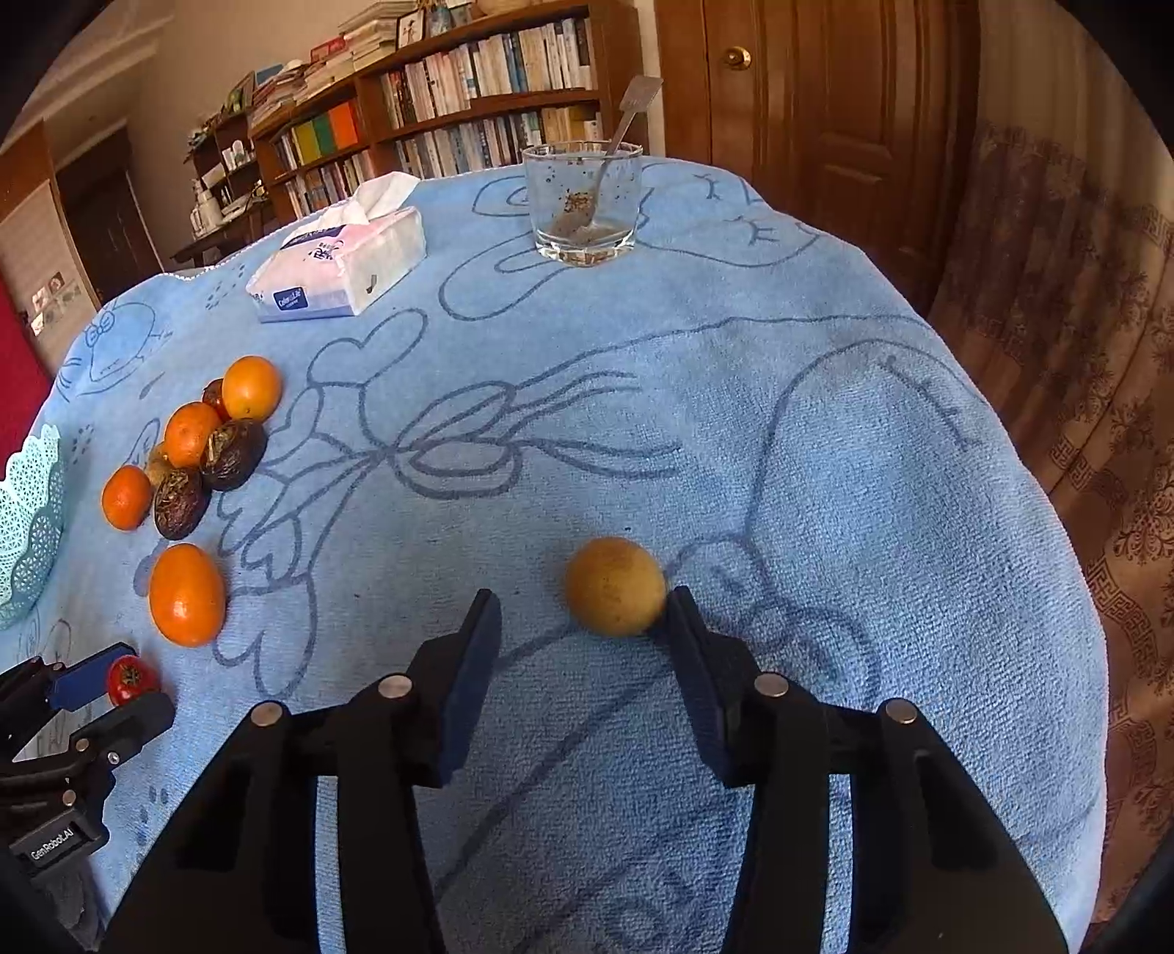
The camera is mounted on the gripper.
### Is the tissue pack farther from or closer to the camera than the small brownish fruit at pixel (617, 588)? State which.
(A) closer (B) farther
B

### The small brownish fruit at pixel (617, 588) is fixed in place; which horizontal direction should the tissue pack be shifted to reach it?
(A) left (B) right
B

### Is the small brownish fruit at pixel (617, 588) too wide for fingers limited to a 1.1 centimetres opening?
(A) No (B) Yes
B

